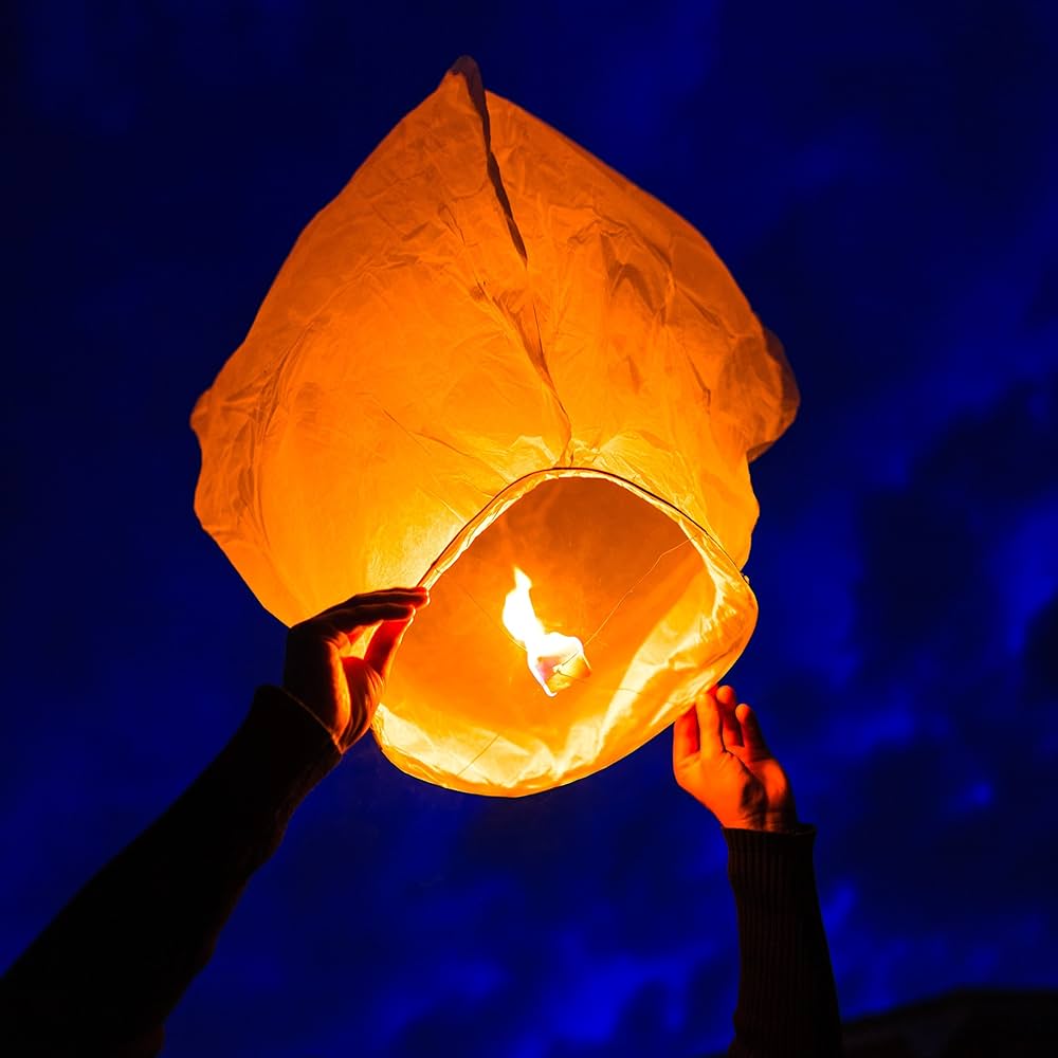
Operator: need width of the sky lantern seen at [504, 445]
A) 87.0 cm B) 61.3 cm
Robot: B
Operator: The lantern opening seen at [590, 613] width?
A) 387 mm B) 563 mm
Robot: A
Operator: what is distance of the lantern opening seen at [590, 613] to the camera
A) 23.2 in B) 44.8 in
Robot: B
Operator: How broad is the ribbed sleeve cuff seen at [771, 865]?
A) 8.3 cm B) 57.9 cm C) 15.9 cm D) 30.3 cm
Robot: A
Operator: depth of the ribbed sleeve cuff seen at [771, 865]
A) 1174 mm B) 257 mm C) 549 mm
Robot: A
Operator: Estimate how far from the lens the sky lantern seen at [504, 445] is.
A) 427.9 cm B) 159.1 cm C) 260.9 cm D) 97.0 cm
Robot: D
